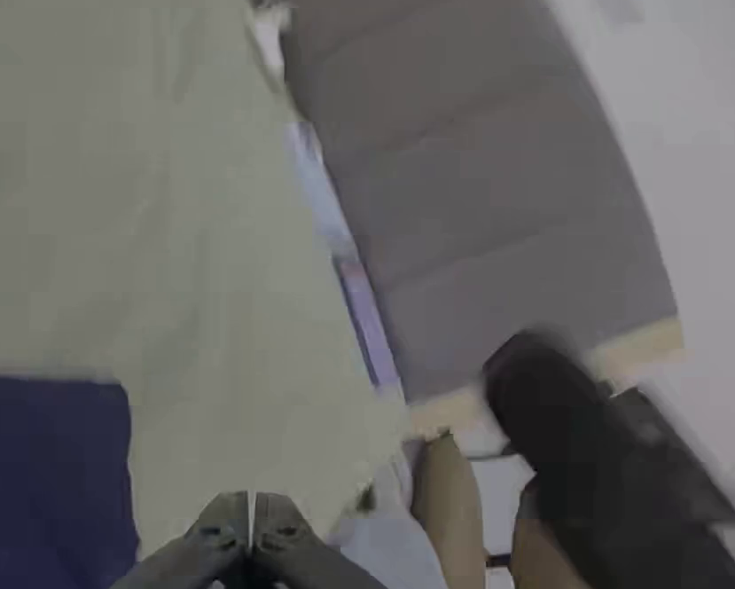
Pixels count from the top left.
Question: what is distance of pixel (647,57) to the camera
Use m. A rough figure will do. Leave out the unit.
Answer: 1.67

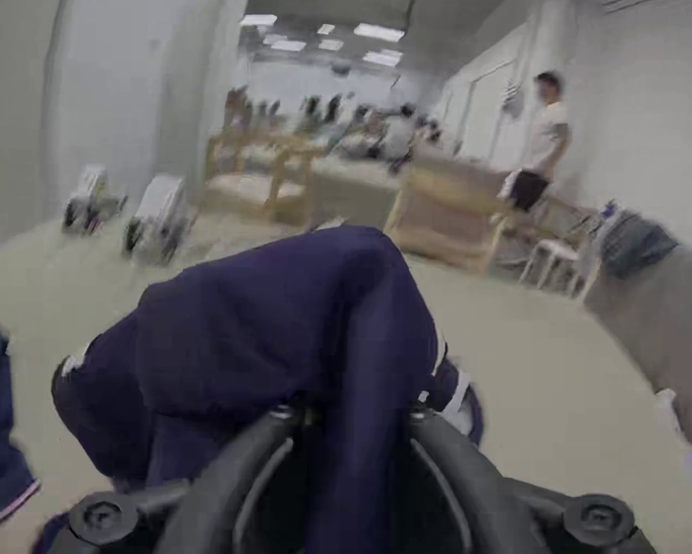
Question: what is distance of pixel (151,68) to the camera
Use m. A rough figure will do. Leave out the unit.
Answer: 1.80

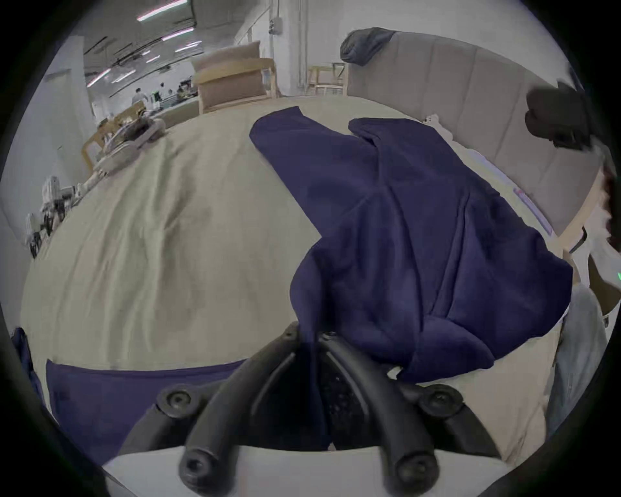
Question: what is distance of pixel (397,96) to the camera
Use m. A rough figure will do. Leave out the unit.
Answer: 0.51

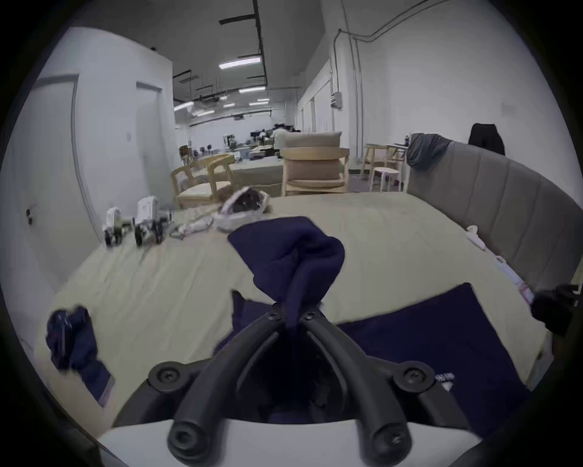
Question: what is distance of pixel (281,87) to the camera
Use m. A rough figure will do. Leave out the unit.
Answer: 5.60

